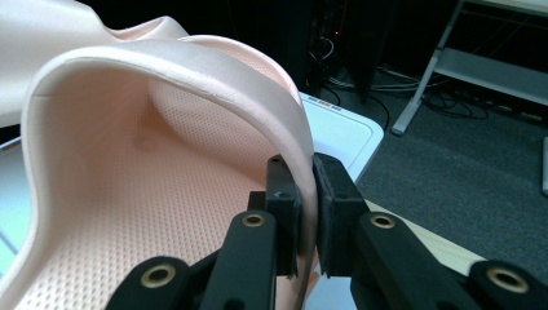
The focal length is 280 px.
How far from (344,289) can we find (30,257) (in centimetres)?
30.4

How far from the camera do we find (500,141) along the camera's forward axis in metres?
1.597

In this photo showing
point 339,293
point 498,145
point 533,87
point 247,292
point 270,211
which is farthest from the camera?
point 498,145

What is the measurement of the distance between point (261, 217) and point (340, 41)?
2029 mm

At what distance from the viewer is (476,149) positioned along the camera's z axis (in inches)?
60.70

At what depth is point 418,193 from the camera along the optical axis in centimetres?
131.2

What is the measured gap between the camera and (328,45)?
1.856m

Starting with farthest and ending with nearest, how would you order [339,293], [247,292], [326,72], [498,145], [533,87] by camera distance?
[326,72] → [498,145] → [533,87] → [339,293] → [247,292]

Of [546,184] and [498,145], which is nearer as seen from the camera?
[546,184]

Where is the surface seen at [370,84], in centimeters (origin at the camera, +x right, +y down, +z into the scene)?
(52.4, -38.2, 152.2)

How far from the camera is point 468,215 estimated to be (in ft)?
4.068

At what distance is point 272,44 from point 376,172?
87.8 centimetres

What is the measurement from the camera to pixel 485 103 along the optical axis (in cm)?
185.0

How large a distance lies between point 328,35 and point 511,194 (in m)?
1.334

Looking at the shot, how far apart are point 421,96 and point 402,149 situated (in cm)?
55.6

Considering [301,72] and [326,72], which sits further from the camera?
[326,72]

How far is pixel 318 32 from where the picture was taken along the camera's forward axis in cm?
173.6

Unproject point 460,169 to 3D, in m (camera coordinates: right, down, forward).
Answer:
(0.956, 0.077, 1.426)

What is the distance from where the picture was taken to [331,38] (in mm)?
1850

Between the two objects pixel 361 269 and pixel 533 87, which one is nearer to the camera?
pixel 361 269

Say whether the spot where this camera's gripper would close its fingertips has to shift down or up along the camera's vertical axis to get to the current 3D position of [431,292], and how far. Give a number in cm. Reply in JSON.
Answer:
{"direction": "down", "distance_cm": 1.7}

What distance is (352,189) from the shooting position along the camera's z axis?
3.11 inches

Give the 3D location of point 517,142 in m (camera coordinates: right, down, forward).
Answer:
(1.397, -0.070, 1.597)

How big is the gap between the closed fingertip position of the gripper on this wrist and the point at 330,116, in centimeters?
17.2

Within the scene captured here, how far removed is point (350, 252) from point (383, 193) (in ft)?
4.374

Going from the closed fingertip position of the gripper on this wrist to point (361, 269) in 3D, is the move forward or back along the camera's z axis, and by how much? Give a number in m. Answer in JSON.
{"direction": "back", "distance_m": 0.044}

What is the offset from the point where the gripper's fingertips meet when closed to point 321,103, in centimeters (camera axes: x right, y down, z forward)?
(4.0, -5.9, 17.5)
